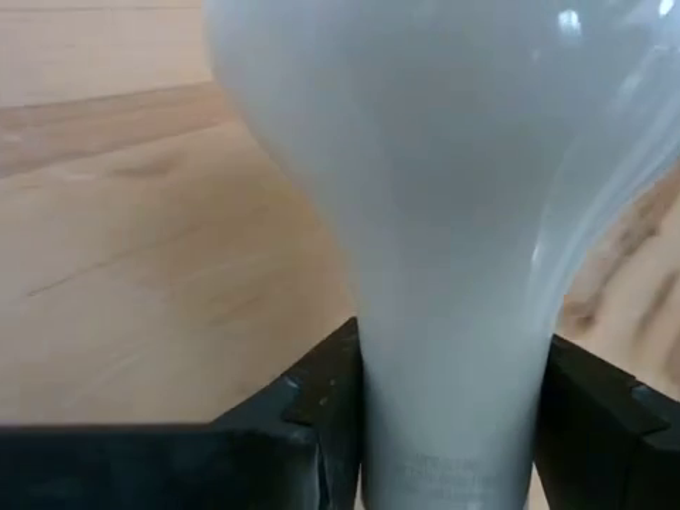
### How far away does pixel (397, 445) sit from the point where this was shot, in cm? Number only.
7.5

### So how far away from us is pixel (339, 150) in this picture, in cm? Number only.
6.3

### Is pixel (635, 332) located more distant from the camera compared to pixel (434, 482)? Return a boolean.
True

### How far from the camera would you say pixel (16, 38) is, in cm? Number only.
10.9

### Would you say pixel (41, 363) is behind pixel (488, 183), depth-wise, from the camera's view? Return a boolean.
True

